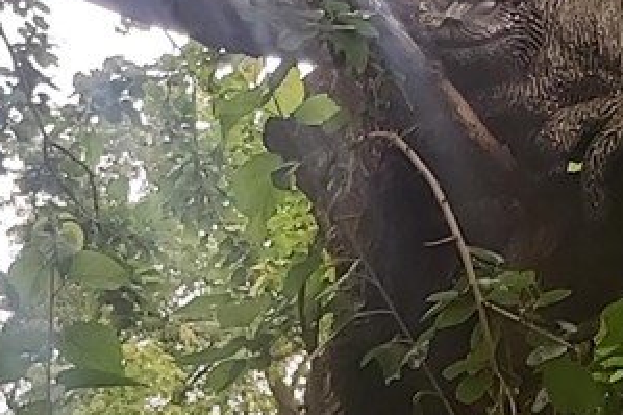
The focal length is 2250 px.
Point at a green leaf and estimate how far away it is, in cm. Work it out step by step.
Pixel: (92, 378)
Endpoints: (55, 378), (140, 382)
Apparent span = √((140 - 55)² + (382 - 378)²) = 85 px
Physical span ≈ 9.8 cm
Depth = focal length × physical span / apparent span = 2250 × 9.8 / 85 = 259.4 cm
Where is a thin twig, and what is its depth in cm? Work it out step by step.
Pixel: (453, 234)
Endpoints: (394, 132), (507, 386)
Apparent span = √((507 - 394)² + (386 - 132)²) = 278 px
Physical span ≈ 39.2 cm
Depth = focal length × physical span / apparent span = 2250 × 39.2 / 278 = 317.3 cm
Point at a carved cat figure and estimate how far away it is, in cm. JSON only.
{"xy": [574, 63], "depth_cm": 383.8}
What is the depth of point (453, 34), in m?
3.816
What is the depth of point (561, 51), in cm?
387.7
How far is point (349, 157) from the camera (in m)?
3.594
